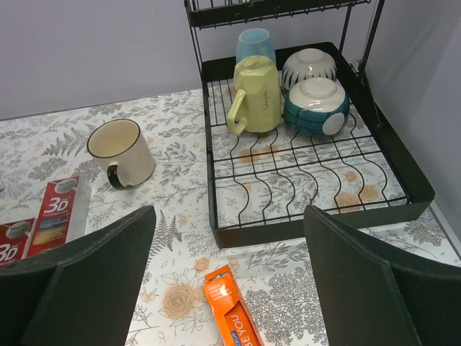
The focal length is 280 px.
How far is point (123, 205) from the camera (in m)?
0.479
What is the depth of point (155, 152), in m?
0.549
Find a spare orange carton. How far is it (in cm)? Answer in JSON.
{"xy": [232, 311], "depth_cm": 33.8}
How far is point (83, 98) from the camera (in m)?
0.676
